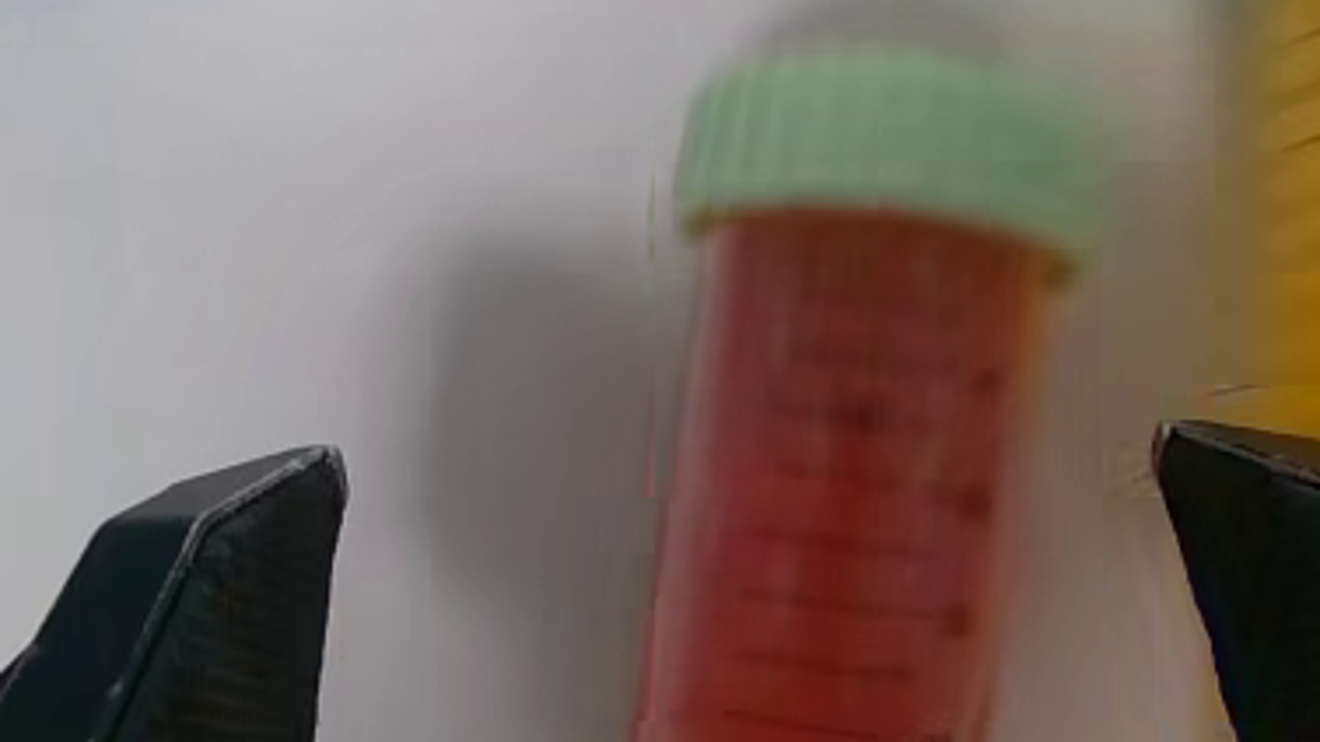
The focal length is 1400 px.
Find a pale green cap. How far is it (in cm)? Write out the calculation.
Pixel: (894, 148)
Edge pixels: (688, 134), (1096, 168)
Span in the image = sqrt((1096 - 688)^2 + (168 - 134)^2) = 409 px
Physical span: about 3.3 cm
Distance from the camera = focal length * physical span / span in the image = 1400 * 3.3 / 409 = 11.3 cm
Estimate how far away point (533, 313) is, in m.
0.13
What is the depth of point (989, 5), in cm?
12.7
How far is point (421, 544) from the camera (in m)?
0.13
